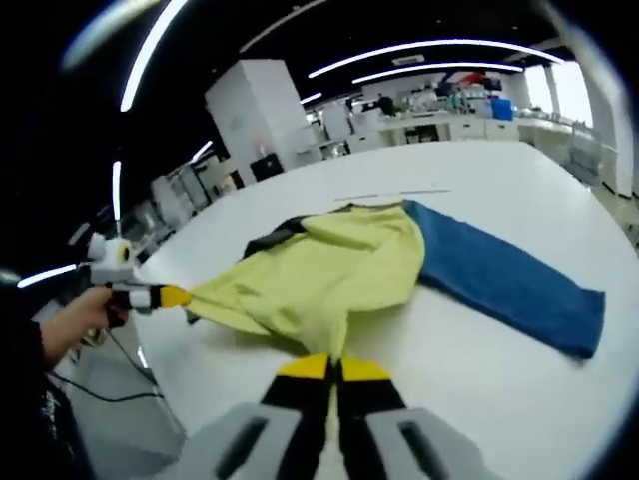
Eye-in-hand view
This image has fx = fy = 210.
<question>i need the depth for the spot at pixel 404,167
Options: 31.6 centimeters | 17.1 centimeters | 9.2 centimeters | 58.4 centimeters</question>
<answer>58.4 centimeters</answer>
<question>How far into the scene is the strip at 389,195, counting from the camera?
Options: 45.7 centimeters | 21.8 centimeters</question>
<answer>45.7 centimeters</answer>
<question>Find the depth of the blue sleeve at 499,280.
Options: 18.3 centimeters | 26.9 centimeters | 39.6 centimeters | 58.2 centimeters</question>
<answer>18.3 centimeters</answer>
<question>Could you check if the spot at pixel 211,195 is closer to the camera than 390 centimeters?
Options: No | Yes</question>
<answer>No</answer>
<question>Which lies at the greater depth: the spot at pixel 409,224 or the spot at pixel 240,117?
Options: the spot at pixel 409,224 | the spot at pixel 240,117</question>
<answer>the spot at pixel 240,117</answer>
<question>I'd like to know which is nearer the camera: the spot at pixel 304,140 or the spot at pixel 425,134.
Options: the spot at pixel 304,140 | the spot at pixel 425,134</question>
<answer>the spot at pixel 304,140</answer>
